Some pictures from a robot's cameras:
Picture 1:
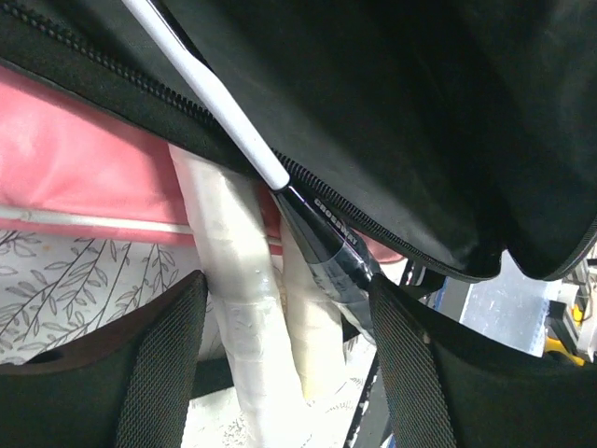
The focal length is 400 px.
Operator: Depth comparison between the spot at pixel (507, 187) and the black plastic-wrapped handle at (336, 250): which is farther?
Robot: The spot at pixel (507, 187)
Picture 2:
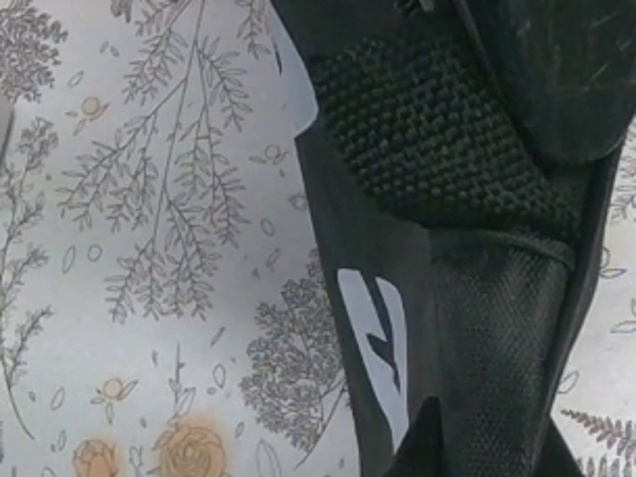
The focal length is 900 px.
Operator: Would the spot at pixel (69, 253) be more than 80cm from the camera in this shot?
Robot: No
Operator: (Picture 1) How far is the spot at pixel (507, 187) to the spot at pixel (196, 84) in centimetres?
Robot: About 15.5cm
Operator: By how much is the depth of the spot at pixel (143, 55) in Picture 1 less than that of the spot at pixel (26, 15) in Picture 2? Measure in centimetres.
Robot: 31.1cm
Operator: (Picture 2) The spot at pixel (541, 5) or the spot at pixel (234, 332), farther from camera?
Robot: The spot at pixel (234, 332)
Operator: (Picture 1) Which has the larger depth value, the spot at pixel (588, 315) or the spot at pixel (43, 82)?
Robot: The spot at pixel (588, 315)
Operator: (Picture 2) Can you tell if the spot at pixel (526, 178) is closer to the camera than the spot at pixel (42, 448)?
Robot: Yes
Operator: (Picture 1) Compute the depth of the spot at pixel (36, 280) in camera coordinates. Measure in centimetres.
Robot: About 12.6cm
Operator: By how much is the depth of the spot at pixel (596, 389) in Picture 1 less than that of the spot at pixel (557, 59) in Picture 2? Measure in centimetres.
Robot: 5.0cm
